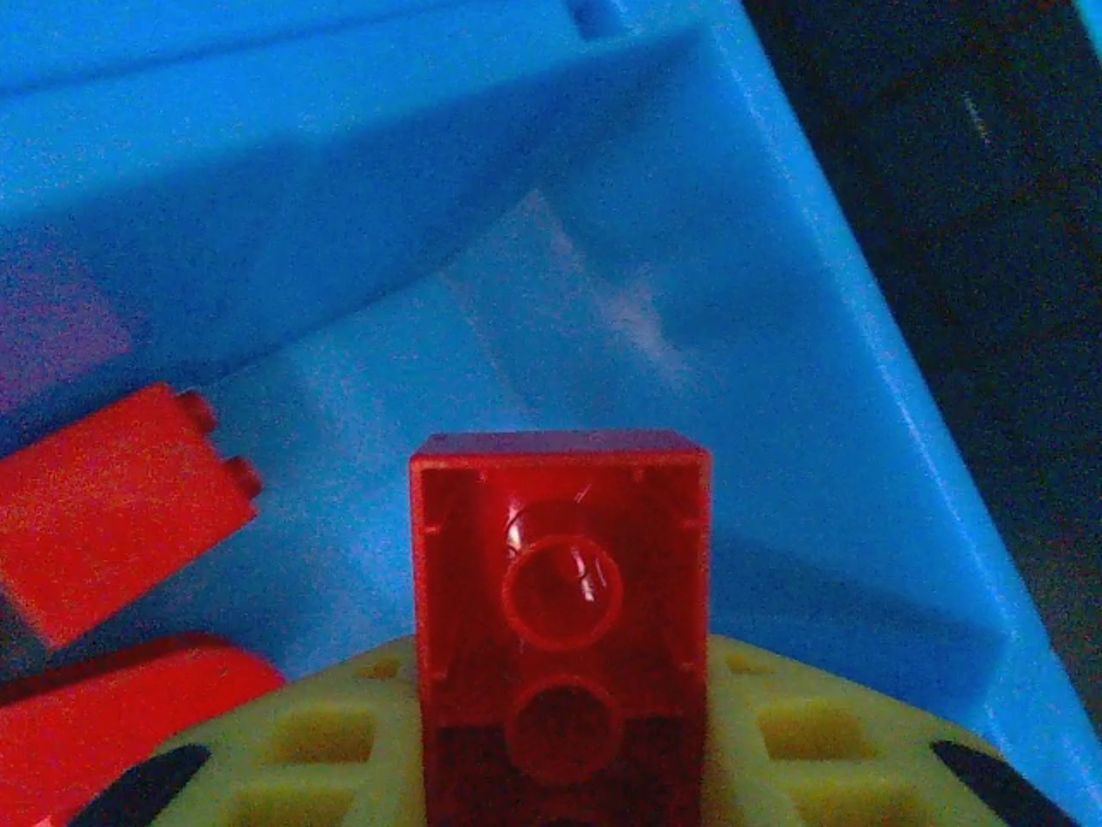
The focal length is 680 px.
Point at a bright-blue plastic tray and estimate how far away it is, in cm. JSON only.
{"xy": [388, 224], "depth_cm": 12.0}
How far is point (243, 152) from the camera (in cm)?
6.6
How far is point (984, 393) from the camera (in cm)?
19.7
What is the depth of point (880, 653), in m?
0.142
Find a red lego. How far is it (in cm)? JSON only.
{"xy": [560, 543], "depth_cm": 7.4}
